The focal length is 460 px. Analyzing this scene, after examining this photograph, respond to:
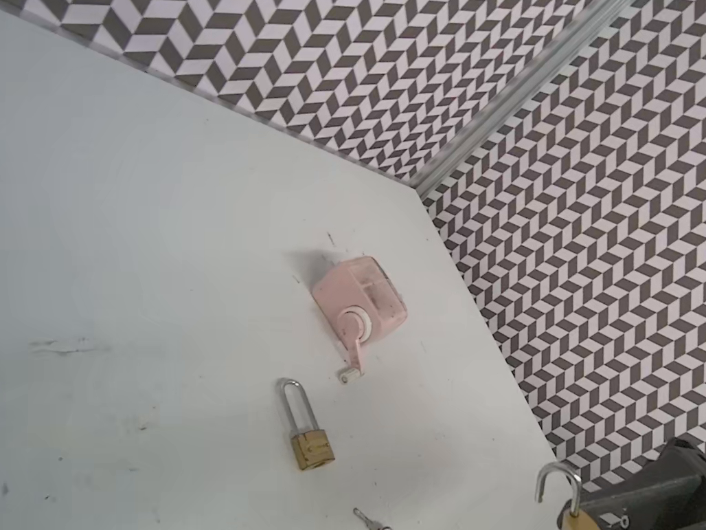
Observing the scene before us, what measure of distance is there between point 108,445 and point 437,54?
0.615m

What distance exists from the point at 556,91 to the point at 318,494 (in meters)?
0.727

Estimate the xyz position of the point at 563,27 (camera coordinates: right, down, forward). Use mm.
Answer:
(350, -365, 743)

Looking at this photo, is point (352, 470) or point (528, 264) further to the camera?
point (528, 264)

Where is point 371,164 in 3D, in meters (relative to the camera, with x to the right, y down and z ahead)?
(0.045, -0.157, 0.845)

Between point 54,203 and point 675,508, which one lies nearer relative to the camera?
point 675,508

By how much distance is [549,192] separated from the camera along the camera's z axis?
77.5cm

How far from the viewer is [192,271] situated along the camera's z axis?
42.3 centimetres

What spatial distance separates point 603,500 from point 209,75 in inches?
22.71

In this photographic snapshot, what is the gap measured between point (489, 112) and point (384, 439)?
610 mm

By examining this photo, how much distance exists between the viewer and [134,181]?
0.447 metres

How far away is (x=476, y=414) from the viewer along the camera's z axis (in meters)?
0.581

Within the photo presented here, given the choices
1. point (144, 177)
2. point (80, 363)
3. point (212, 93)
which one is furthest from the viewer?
point (212, 93)

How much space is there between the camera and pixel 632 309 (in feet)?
2.196

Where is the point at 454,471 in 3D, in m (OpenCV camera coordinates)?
(0.114, 0.217, 0.485)

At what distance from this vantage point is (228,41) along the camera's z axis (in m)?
0.585

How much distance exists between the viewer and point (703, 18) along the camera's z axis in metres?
0.636

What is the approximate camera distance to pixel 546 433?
2.454ft

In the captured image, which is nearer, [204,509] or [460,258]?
[204,509]

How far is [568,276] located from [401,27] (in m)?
0.439

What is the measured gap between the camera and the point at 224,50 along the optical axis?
593mm

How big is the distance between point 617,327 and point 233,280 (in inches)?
23.24

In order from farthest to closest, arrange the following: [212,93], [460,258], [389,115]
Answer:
[460,258]
[389,115]
[212,93]
